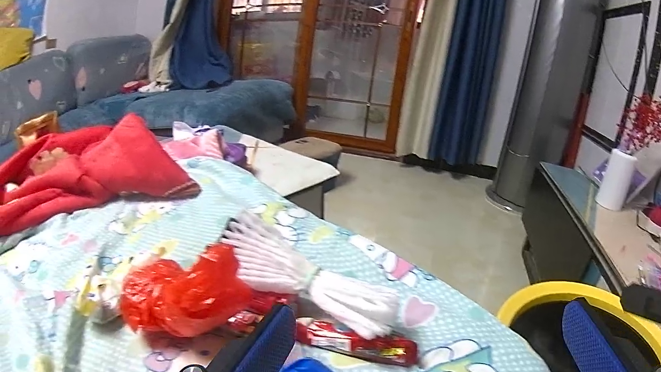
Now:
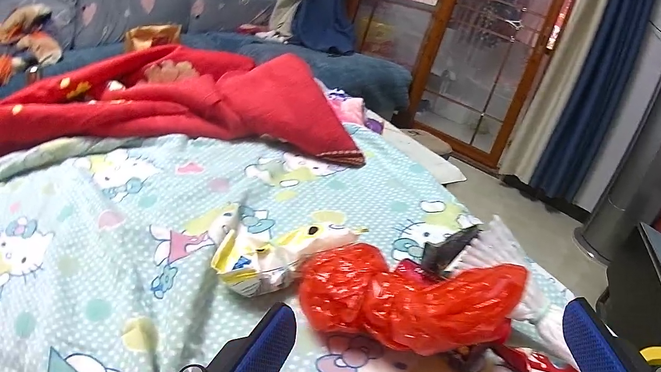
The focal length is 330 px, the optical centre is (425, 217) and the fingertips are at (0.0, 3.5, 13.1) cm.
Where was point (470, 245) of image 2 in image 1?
[223, 235]
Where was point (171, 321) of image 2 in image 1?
[57, 352]
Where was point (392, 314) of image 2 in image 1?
[162, 307]
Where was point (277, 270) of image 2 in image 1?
[114, 297]
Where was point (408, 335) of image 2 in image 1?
[170, 320]
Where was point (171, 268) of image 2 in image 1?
[55, 316]
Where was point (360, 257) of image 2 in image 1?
[152, 270]
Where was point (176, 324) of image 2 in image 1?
[59, 352]
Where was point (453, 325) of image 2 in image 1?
[184, 304]
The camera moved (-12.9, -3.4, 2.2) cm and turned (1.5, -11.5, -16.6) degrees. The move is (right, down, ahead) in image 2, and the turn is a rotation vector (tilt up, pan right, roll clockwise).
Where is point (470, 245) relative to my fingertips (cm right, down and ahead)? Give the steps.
Same point in image 1: (223, 235)
Lens distortion: too large to triangulate
Depth ≈ 21.1 cm
Right of the camera = (x - centre x) × depth / focal length = (470 - 425) × 21.1 / 330 = 2.9 cm
Down from the camera = (y - centre y) × depth / focal length = (245 - 217) × 21.1 / 330 = 1.8 cm
Offset = (right, down, depth) - fingertips = (2.9, 1.8, 21.1) - (0.0, 3.5, 13.1) = (2.9, -1.7, 8.0) cm
Between the fingers? no
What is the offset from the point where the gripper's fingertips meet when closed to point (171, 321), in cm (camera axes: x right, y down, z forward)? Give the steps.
Same point in image 1: (57, 352)
Lens distortion: too large to triangulate
Depth ≈ 14.1 cm
Right of the camera ≈ -14.7 cm
Down from the camera ≈ 6.0 cm
Offset = (right, down, depth) - fingertips = (-14.7, 6.0, 14.1) - (0.0, 3.5, 13.1) = (-14.7, 2.5, 1.0) cm
Between the fingers? no
